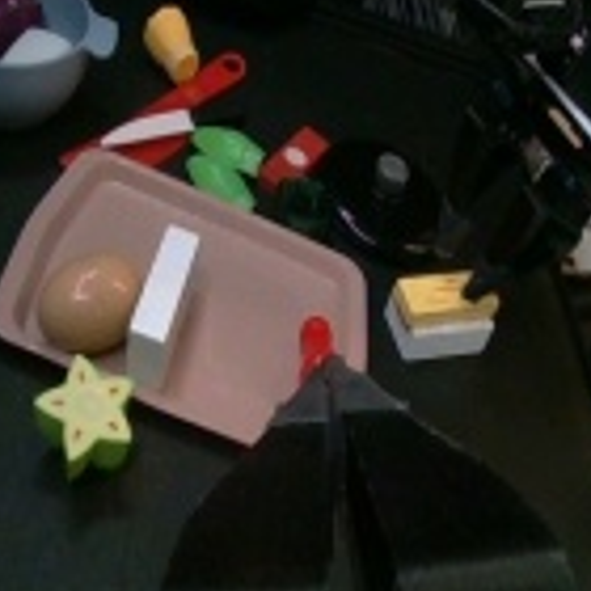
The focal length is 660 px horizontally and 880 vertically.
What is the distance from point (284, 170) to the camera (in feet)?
1.789

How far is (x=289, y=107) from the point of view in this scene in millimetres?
610

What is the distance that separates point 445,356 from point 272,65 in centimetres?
28.4

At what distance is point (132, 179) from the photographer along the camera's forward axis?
493 mm

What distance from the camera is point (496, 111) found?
40.6cm

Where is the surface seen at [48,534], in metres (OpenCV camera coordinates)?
(-0.127, 0.092, 0.342)

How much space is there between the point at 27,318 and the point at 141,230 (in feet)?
0.323

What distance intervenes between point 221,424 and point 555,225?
0.221 metres

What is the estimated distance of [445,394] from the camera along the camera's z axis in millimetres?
474

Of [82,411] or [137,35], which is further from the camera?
[137,35]

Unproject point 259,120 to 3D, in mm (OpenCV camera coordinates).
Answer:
(-32, -117, 588)

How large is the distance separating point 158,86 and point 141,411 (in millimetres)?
256

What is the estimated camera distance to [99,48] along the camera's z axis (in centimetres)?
53.4

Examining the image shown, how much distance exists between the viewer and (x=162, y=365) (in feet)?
1.279

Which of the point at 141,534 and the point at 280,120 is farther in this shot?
the point at 280,120

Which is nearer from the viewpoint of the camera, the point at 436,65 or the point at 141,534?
the point at 141,534

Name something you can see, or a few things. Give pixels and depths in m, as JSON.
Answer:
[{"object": "yellow star", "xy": [82, 411], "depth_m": 0.354}, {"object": "pink tray", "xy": [246, 306], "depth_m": 0.461}]

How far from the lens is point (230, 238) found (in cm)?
49.2
